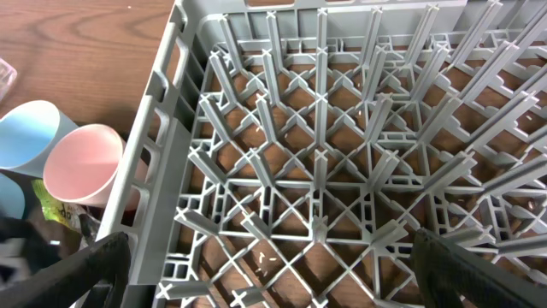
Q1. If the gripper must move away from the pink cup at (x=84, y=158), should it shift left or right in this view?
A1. right

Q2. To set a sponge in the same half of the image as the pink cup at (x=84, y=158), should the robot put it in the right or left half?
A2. left

